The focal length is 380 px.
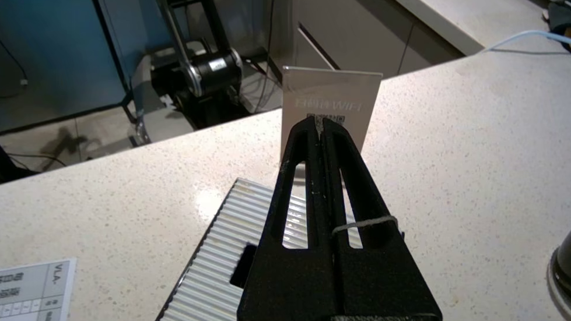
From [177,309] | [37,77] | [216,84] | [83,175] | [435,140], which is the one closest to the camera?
[177,309]

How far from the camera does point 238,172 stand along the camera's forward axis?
497 millimetres

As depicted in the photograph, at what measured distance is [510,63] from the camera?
67.8cm

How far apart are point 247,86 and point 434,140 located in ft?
3.554

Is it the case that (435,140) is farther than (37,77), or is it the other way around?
(37,77)

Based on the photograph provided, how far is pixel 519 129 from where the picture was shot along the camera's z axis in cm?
57.1

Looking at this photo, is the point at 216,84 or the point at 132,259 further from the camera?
the point at 216,84

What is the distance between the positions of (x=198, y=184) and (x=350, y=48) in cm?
89.1

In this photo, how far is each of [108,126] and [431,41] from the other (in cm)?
139.7

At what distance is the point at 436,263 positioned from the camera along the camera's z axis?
429 millimetres

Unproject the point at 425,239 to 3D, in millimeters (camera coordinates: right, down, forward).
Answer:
(164, 92, 448)

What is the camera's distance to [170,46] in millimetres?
1723

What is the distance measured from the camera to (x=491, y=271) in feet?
1.396

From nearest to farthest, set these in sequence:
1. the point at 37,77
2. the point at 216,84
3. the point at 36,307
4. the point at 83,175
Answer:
the point at 36,307 → the point at 83,175 → the point at 216,84 → the point at 37,77

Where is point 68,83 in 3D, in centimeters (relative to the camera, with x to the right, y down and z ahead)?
(-92.9, -33.2, 160.2)

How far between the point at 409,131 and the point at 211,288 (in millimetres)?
411

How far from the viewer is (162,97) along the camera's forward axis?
1.507 m

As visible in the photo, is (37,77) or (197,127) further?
(37,77)

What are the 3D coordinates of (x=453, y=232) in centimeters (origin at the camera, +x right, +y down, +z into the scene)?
(20.1, 8.6, 45.6)

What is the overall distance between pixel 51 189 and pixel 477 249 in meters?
0.519

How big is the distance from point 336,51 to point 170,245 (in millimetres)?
1038

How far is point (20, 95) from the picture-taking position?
153.9 centimetres

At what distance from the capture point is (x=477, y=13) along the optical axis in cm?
80.1
